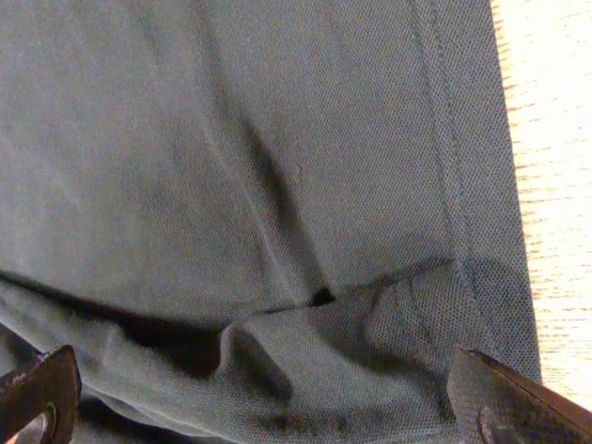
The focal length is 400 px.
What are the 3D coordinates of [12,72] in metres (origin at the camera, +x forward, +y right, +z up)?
(0.189, -0.140, 0.074)

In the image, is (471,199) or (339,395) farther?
(339,395)

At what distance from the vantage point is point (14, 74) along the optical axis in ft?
0.62

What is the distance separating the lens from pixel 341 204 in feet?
0.45

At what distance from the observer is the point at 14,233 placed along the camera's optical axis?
212 mm

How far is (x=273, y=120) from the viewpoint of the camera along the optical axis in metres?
0.14

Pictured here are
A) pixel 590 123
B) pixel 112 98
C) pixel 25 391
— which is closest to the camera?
pixel 25 391

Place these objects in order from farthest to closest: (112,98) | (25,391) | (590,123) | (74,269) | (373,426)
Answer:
(74,269) → (112,98) → (373,426) → (590,123) → (25,391)

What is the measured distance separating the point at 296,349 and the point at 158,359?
2.72 inches

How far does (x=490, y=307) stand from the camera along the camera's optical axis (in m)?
0.12

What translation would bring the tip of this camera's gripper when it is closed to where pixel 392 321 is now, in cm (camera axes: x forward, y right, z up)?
(3.8, 3.7, 0.2)

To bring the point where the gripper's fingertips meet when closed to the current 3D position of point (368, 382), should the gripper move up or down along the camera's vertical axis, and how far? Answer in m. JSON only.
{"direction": "down", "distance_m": 0.021}

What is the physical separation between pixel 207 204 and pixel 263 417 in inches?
3.44

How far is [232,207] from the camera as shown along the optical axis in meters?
0.15

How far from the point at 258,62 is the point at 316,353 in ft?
0.34

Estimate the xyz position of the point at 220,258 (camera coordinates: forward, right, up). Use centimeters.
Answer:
(16.1, -3.1, -1.5)

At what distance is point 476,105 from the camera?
0.381 ft

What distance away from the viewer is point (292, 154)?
0.463 feet

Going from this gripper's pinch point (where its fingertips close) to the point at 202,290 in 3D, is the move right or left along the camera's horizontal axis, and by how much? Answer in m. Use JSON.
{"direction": "left", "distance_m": 0.034}

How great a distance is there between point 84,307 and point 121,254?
0.04 metres

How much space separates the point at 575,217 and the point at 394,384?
7.4 centimetres

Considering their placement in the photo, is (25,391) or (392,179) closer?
(25,391)

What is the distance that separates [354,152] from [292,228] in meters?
0.04

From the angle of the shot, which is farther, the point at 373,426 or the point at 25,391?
the point at 373,426

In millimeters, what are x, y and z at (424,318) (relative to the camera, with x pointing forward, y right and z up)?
(128, 40, -30)

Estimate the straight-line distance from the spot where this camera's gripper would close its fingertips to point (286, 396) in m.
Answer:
0.07

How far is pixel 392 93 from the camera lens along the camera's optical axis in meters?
0.12
